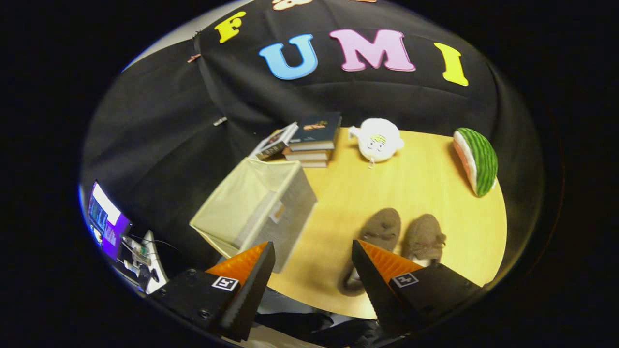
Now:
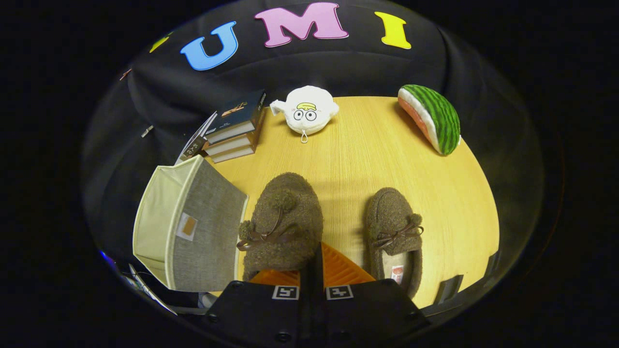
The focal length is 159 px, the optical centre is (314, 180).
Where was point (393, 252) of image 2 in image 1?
[421, 257]
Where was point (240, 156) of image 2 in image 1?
[314, 167]
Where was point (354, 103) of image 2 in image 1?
[415, 138]
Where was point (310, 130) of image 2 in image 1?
[377, 158]
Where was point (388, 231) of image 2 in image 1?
[421, 243]
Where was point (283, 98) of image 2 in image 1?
[358, 125]
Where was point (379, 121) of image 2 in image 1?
[433, 159]
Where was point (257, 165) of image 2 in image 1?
[329, 177]
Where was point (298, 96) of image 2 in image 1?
[371, 127]
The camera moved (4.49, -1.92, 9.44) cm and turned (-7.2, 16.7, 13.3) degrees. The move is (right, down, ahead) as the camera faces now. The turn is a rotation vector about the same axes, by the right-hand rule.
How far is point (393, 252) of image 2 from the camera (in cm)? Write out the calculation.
Same point in image 1: (421, 257)
Lens distortion: too large to triangulate
Depth by eye ≈ 15.7 cm
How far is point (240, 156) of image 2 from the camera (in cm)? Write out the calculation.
Same point in image 1: (314, 167)
Lens distortion: too large to triangulate
Depth by eye ≈ 45.8 cm
